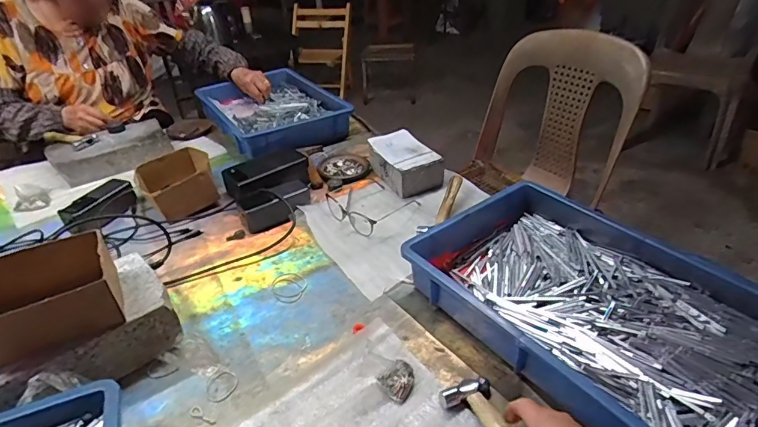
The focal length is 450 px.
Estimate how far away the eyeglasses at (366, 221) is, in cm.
86.1
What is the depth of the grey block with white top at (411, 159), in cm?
94.9
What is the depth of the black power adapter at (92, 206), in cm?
86.0
